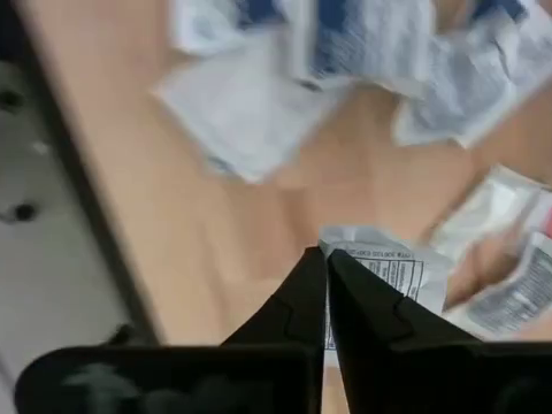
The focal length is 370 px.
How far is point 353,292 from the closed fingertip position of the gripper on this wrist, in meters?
0.030

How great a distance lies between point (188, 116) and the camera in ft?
0.535

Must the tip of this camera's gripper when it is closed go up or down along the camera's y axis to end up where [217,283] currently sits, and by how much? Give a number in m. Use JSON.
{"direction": "down", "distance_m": 0.023}

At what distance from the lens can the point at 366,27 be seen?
0.129 metres

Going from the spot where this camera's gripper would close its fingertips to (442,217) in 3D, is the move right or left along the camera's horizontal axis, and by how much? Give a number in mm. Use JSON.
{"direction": "right", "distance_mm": 55}

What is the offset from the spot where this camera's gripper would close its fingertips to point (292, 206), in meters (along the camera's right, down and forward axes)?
(-0.009, -0.018, 0.068)

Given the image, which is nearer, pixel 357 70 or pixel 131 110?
pixel 357 70

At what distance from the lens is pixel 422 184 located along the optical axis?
156 mm

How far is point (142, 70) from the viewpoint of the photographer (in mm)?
171

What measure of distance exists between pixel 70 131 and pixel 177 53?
0.073 meters

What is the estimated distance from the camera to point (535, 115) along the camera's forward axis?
13.4 cm

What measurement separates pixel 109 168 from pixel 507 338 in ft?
0.691

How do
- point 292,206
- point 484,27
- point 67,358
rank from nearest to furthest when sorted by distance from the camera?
point 67,358 → point 484,27 → point 292,206

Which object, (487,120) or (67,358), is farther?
(487,120)

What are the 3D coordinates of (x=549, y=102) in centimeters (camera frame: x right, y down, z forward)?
(10.1, -3.9, 13.1)

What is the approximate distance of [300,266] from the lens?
9.2 centimetres

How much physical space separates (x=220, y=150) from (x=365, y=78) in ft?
0.224

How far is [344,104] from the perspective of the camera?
153mm

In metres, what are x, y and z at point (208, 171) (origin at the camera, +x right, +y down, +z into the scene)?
(-0.032, -0.017, 0.181)

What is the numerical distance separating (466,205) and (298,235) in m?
0.076

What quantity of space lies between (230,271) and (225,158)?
0.065 metres

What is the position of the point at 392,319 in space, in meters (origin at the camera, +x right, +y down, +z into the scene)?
(0.021, 0.020, 0.065)

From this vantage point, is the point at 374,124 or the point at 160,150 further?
the point at 160,150

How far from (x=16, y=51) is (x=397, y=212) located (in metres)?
0.194

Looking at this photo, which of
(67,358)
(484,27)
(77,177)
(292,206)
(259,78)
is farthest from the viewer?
(77,177)

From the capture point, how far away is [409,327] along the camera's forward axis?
0.205 ft

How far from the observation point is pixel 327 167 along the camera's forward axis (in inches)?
6.49
